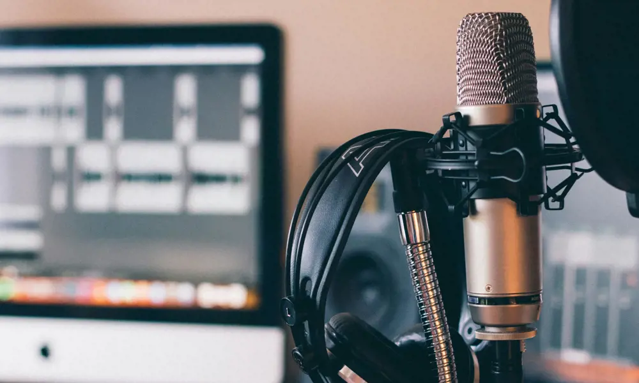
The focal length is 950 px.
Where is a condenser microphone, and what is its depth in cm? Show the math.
Position in the image: (508, 191)
Edges: (495, 13), (515, 367)
Span in pixels = √((515 − 495)² + (367 − 13)²) = 355 px
Physical span ≈ 21.3 cm
Depth = focal length × physical span ÷ span in pixels = 950 × 21.3 ÷ 355 = 57.0 cm
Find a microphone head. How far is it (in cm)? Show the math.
Position in the image: (495, 60)
Edges: (491, 12), (499, 103)
Span in pixels = √((499 − 491)² + (103 − 12)²) = 91 px
Physical span ≈ 5.7 cm
Depth = focal length × physical span ÷ span in pixels = 950 × 5.7 ÷ 91 = 59.5 cm
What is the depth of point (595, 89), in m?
0.511
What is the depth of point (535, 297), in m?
0.574
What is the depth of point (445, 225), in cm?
64.4
